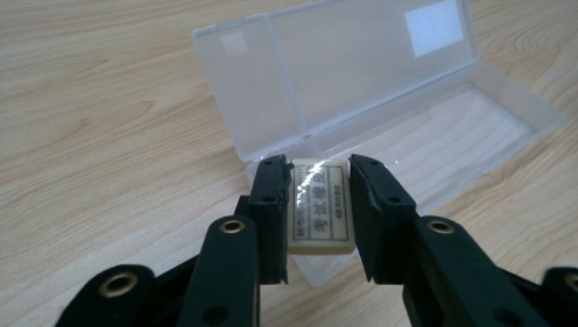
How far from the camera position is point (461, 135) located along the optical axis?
0.702 ft

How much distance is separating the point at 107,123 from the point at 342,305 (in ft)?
0.60

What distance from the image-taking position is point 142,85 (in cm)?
21.9

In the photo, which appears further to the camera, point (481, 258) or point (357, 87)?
point (357, 87)

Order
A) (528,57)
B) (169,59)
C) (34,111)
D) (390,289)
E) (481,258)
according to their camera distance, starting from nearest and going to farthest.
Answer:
1. (481,258)
2. (390,289)
3. (34,111)
4. (169,59)
5. (528,57)

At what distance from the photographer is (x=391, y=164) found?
0.19 metres

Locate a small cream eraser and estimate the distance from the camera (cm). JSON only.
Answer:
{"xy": [318, 206], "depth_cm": 9.9}

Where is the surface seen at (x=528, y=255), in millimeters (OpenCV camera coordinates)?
(134, 51, 164)

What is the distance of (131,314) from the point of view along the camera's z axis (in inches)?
2.01

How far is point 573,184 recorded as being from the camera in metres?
0.20

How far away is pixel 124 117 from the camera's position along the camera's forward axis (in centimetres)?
20.0

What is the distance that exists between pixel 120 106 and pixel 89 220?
0.281ft

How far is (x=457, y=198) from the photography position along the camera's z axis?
7.18 inches

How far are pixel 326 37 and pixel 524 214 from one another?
6.37 inches

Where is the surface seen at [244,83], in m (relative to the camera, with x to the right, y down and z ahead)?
(-0.024, -0.043, 0.158)

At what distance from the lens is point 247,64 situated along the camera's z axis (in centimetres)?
15.8

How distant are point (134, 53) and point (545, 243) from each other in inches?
12.34

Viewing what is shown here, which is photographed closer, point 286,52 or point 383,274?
point 383,274
